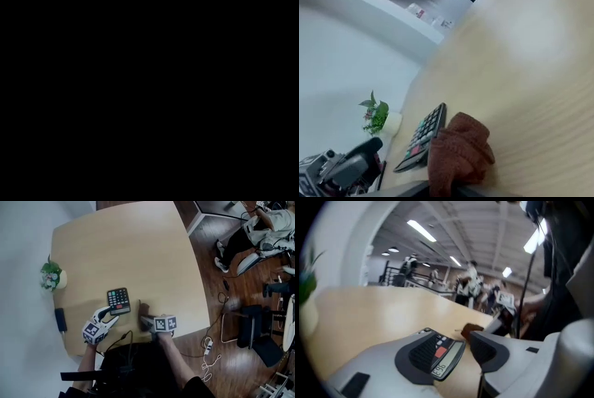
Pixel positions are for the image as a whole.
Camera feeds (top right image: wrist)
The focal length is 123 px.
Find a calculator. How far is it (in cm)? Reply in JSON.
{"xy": [422, 134], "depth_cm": 25.2}
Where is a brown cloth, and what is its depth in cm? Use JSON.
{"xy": [449, 155], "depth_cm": 9.5}
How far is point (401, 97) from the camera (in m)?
0.86
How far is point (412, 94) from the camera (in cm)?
68.6
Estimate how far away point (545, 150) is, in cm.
8.5
